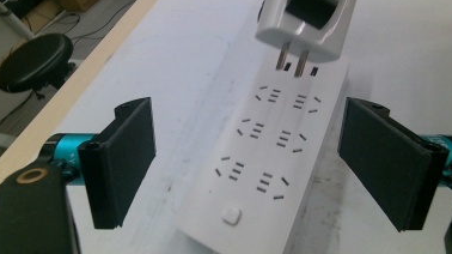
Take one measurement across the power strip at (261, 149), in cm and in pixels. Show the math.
Real size ~ 7.8 cm
Edge pixels: (226, 137), (313, 168)
Size in pixels = sqrt((313 - 226)**2 + (168 - 137)**2) = 92 px
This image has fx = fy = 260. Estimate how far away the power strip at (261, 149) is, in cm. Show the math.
Depth = focal length * real size / size in pixels = 260 * 7.8 / 92 = 22.0 cm
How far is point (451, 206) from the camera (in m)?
0.188
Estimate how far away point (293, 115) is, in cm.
23.5
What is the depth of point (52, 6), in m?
2.188
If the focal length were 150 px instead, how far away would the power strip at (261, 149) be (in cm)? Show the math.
Depth = focal length * real size / size in pixels = 150 * 7.8 / 92 = 12.7 cm
